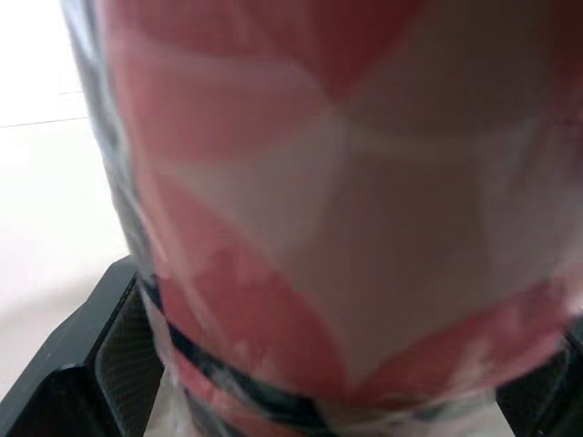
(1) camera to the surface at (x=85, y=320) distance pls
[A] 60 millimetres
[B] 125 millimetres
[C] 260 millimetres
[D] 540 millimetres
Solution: A
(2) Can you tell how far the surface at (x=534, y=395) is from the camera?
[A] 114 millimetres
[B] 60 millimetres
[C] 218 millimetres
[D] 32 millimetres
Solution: B
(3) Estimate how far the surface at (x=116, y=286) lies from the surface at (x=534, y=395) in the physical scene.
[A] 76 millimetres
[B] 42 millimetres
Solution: A
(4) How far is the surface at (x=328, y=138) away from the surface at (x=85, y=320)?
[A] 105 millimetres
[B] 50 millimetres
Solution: B
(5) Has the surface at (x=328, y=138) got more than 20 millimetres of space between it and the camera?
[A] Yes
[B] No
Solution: A
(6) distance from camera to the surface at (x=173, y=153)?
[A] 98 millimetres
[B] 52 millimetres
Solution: B
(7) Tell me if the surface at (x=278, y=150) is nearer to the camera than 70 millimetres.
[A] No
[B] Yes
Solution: B
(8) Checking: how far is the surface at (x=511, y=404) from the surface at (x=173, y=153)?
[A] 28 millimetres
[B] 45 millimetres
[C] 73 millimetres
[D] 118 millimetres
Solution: C
